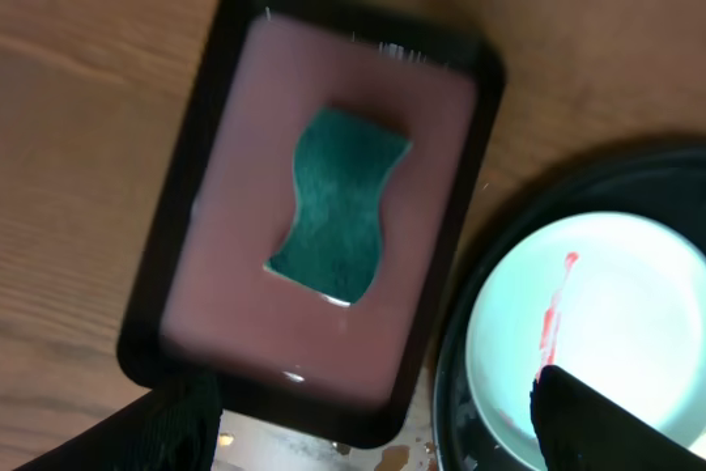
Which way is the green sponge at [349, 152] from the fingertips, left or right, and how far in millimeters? Left 18 mm.
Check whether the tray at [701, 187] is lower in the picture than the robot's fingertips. No.
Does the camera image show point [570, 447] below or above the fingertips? Below.
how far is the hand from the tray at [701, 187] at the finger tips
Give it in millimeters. About 321 mm.
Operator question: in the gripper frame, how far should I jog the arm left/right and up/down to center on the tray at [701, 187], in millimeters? Right 234 mm, down 30 mm.
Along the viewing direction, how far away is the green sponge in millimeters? About 272 mm.
